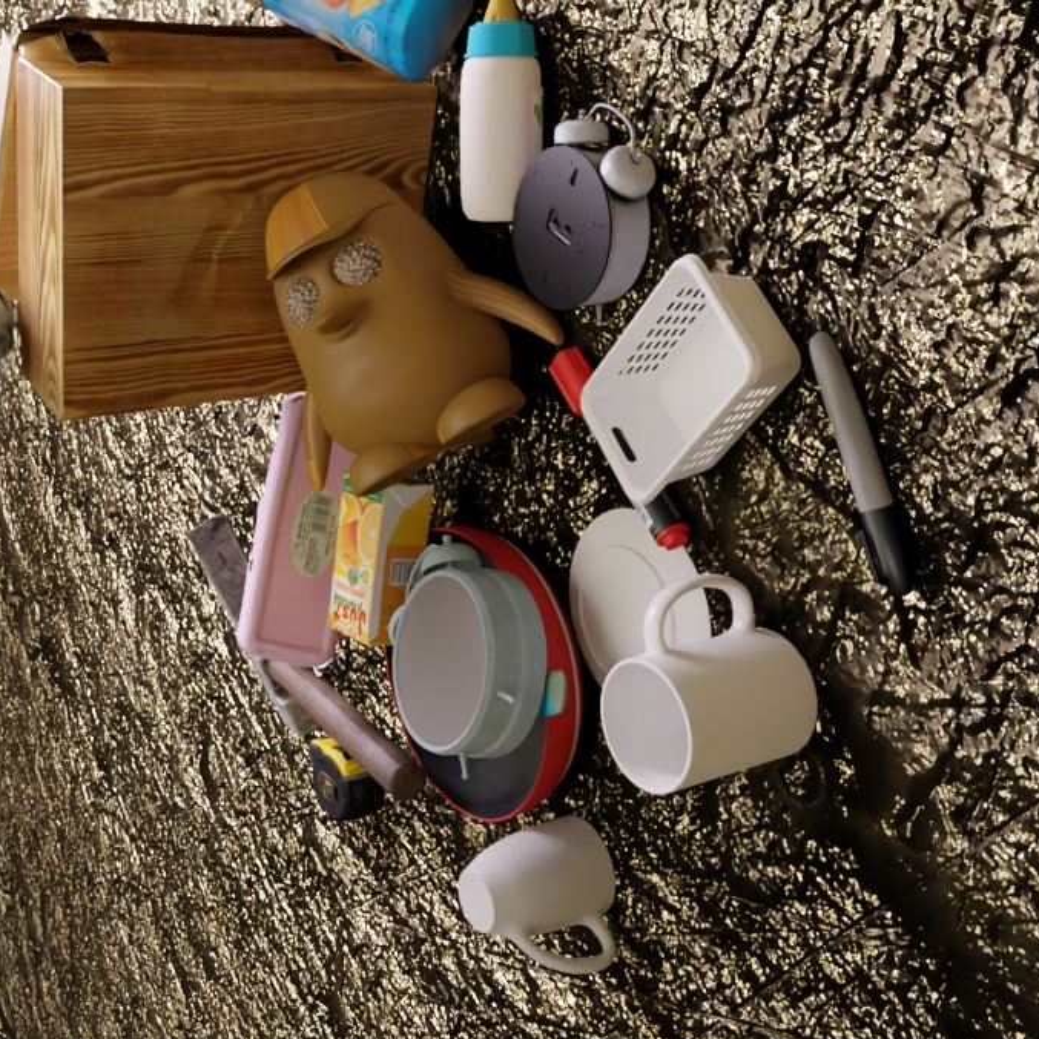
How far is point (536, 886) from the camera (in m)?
0.912
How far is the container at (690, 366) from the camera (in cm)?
76.7
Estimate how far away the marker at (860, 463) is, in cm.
69.5
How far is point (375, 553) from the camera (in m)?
0.984
